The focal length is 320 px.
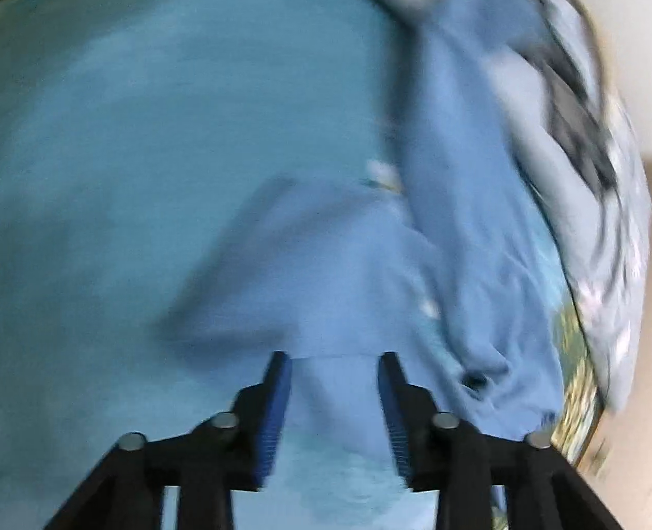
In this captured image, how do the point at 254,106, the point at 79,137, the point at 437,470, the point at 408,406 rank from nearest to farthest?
the point at 437,470 → the point at 408,406 → the point at 79,137 → the point at 254,106

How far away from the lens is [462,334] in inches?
8.22

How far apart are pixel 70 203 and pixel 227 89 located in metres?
0.105

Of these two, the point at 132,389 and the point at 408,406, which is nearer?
the point at 408,406

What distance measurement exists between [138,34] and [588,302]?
2.020 feet

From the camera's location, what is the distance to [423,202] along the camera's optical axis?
21.1 centimetres

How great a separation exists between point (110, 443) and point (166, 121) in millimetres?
183

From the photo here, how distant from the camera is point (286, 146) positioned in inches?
6.83

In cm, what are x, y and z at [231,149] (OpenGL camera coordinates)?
(-5.1, 6.2, -15.9)

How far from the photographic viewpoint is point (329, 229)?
17.6 centimetres

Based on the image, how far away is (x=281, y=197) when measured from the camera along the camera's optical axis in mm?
174

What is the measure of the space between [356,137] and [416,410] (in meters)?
0.168

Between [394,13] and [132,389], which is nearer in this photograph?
[132,389]

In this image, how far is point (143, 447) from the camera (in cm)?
6.0

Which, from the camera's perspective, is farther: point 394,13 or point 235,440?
point 394,13

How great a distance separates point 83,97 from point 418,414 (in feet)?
0.670

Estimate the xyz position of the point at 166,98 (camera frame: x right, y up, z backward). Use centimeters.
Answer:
(-8.5, 8.9, -13.8)

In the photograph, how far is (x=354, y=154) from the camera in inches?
7.63

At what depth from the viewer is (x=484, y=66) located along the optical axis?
0.206 meters

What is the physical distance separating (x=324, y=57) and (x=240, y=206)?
0.382ft

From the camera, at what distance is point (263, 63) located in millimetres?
161

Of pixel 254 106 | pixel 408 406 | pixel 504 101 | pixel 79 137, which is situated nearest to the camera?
pixel 408 406

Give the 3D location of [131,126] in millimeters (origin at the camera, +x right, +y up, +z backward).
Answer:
(-101, 72, -131)
